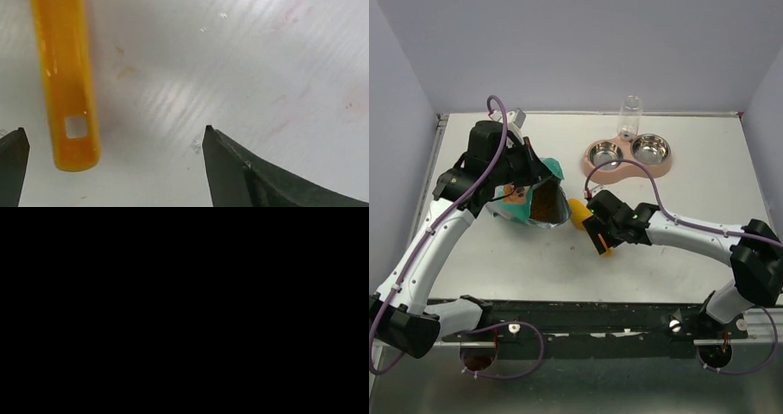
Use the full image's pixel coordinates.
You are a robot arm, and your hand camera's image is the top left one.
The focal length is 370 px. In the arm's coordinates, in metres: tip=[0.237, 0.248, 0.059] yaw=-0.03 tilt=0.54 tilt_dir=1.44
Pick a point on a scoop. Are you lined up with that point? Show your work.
Scoop: pixel (58, 51)
Going straight down, the gripper lands at: (112, 98)
Offset right in the image ~ -0.025 m
Offset up in the image ~ 0.029 m
Image right, in the arm's axes = (cos(yaw), sin(yaw)) = (cos(-0.03), sin(-0.03)) = (1.000, -0.030)
Image up, in the arm's axes = (-sin(yaw), cos(yaw)) = (0.030, 1.000)
Move = offset right * image right + offset up * image up = -0.025 * (1.000, -0.030) + 0.029 * (0.030, 1.000) = (-0.024, 0.030) m
Goal = tip + move = (0.237, 0.248) + (-0.024, 0.030) = (0.213, 0.278) m
Length of the move = sqrt((-0.024)**2 + 0.030**2) = 0.038 m
Lined up (within 0.02 m)? 0.038 >= 0.02, so no
